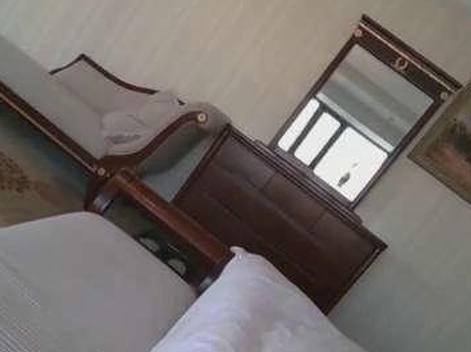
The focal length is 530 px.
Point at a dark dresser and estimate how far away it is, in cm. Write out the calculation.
Location: (244, 192)
Edges: (201, 162), (358, 276)
Size in pixels = sqrt((358 - 201)**2 + (276 - 162)**2) = 194 px
Real size ~ 112.3 cm
Depth = focal length * real size / size in pixels = 530 * 112.3 / 194 = 306.8 cm
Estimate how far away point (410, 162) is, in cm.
332.5
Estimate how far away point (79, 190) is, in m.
3.158
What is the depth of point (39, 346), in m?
0.856
